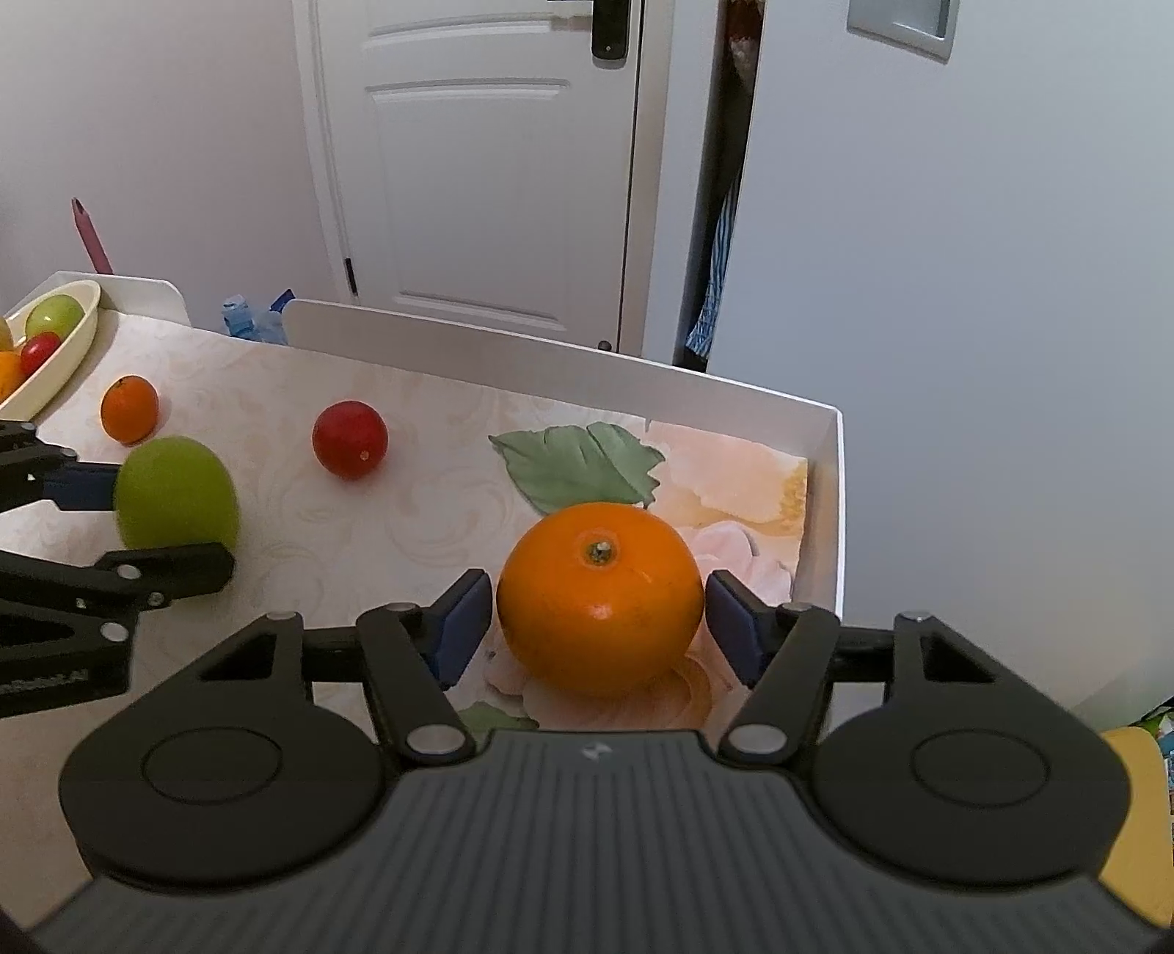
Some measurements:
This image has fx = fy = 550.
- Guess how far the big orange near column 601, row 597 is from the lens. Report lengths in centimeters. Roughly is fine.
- 12cm
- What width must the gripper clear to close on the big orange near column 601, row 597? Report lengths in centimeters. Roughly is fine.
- 5cm
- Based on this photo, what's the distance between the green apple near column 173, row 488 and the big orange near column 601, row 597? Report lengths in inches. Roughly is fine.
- 6in
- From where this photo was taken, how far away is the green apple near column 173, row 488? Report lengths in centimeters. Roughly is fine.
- 14cm
